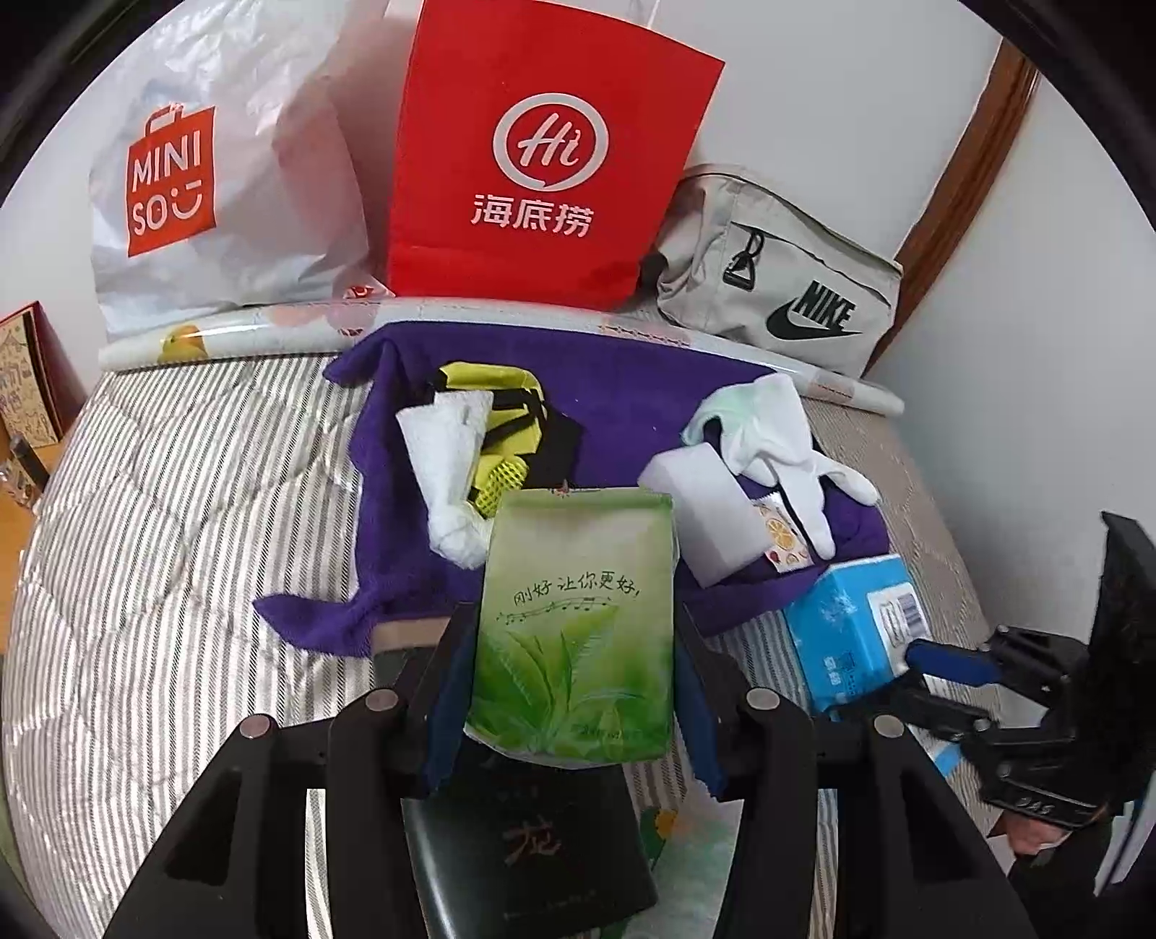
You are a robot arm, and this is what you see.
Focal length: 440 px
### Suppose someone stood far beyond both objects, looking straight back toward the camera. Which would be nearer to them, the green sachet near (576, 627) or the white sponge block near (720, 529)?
the white sponge block

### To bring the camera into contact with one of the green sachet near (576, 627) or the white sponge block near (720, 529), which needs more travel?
the white sponge block

